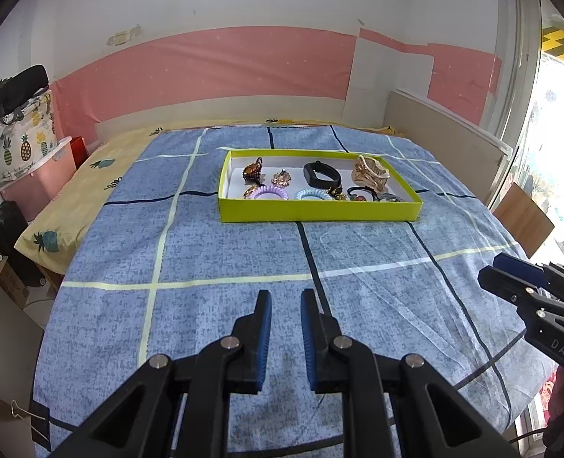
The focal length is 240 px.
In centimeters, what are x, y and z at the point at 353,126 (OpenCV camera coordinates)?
(48.6, -70.1, 144.9)

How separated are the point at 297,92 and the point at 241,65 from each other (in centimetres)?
38.5

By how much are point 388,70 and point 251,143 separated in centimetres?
135.6

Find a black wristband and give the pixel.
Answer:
(322, 174)

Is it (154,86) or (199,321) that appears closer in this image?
(199,321)

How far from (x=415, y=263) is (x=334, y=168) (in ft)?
0.745

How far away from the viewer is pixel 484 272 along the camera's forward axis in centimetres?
12.7

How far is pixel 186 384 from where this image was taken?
62mm

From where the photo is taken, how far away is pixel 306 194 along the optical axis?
0.326 metres

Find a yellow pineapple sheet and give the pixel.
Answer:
(77, 187)

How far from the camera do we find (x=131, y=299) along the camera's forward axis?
0.612 feet

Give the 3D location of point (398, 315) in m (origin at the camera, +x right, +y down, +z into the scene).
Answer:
(0.111, 0.082, 0.195)

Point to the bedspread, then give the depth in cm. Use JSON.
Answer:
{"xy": [231, 260], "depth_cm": 23.5}

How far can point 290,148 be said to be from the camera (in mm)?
468

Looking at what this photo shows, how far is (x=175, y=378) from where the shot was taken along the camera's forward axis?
61 mm

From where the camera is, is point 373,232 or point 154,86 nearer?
point 373,232

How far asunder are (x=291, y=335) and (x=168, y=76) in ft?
5.023

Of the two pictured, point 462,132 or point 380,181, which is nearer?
point 380,181

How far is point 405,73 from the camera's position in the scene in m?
1.117

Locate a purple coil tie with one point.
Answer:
[270,190]

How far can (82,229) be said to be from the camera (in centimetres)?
60.3

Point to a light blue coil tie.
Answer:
(313, 193)
